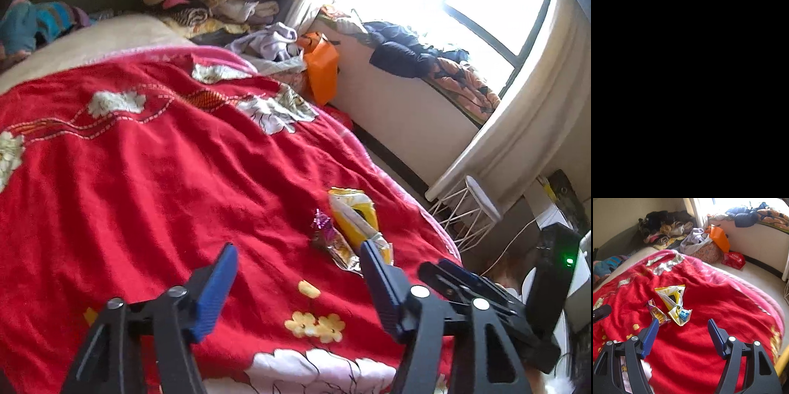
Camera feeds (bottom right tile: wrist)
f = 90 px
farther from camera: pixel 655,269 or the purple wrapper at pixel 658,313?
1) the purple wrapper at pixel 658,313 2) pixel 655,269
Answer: 2)
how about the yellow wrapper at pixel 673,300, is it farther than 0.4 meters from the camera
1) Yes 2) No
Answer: 2)
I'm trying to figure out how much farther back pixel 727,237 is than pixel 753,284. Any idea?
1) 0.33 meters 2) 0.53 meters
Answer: 1)
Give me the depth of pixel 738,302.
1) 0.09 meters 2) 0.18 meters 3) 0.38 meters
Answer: 2)
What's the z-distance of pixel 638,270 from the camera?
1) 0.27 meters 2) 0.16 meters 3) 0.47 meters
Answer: 3)
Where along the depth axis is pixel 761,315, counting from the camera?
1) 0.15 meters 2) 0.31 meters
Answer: 1)
